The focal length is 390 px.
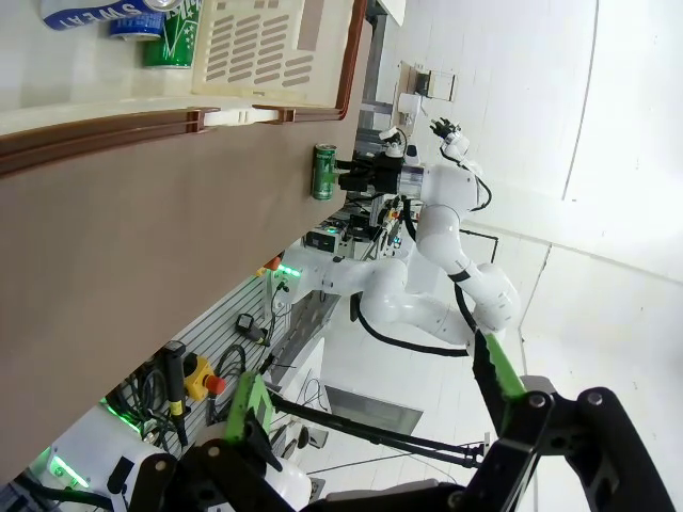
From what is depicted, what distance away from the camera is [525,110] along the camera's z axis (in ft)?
12.337

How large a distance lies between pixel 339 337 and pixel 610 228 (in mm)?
3603

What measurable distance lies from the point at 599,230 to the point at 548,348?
159.5 cm

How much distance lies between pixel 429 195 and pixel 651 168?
4507mm

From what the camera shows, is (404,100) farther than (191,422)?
Yes

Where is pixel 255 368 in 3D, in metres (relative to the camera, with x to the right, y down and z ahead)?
(-0.282, 0.349, 1.215)

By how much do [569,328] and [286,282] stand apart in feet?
15.146

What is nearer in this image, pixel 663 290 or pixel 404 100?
pixel 404 100

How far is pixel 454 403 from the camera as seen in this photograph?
369.7 centimetres

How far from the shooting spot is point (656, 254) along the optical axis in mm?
3764

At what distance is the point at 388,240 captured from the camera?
10.683 feet

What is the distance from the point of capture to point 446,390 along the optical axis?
12.661ft

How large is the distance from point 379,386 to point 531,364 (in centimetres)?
185.3

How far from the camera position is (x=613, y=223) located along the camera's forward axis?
384.5cm

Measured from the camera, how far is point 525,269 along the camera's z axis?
4.375 metres

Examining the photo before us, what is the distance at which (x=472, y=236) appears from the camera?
4.337 meters

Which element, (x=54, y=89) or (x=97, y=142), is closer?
(x=97, y=142)

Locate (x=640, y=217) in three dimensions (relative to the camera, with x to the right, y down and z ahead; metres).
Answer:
(3.641, -0.548, 3.702)

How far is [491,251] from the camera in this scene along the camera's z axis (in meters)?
4.336

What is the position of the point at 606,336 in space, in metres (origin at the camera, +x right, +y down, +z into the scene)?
(3.562, 1.003, 4.296)

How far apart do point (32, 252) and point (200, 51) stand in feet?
0.982

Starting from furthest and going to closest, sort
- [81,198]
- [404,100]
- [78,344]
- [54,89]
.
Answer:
[404,100], [78,344], [81,198], [54,89]

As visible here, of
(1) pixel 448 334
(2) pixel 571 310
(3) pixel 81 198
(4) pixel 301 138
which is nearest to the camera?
(3) pixel 81 198
